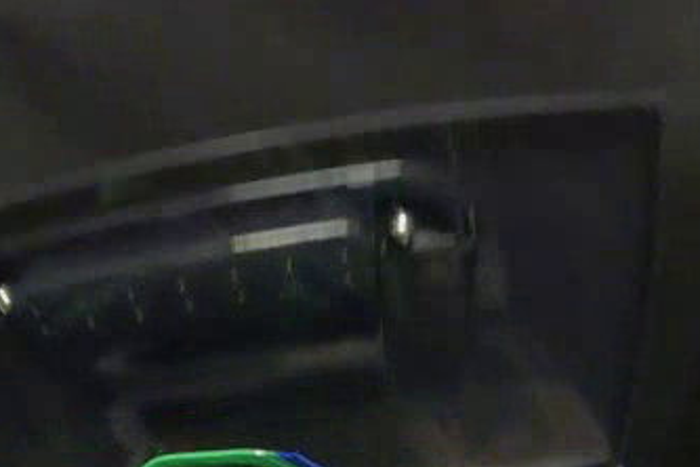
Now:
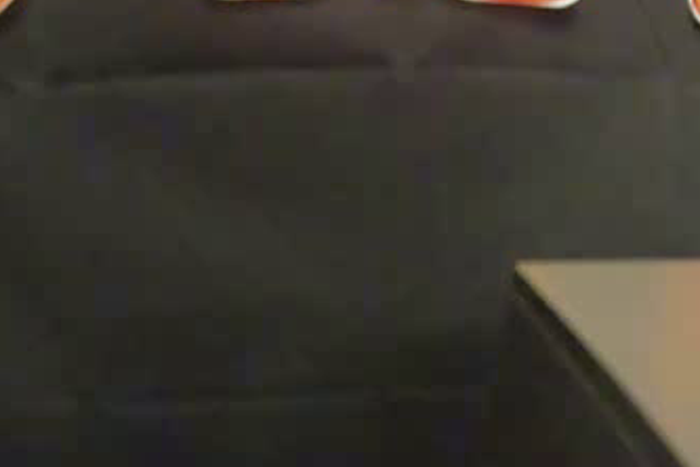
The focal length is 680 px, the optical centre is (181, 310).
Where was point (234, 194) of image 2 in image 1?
[361, 34]
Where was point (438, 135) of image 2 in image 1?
out of view
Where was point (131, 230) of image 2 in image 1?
[254, 83]
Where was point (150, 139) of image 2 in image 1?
out of view
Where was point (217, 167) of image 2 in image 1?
[339, 7]
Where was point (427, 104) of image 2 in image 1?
out of view
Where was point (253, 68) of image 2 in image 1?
out of view
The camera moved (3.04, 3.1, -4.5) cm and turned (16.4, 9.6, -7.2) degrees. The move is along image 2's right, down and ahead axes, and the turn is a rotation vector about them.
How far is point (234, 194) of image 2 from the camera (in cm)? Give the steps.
Same point in image 1: (361, 34)
Lens distortion: too large to triangulate
Depth by eye ≈ 59.9 cm
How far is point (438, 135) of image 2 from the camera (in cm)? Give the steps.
Same point in image 1: out of view, so can't triangulate
Depth by eye ≈ 56.2 cm
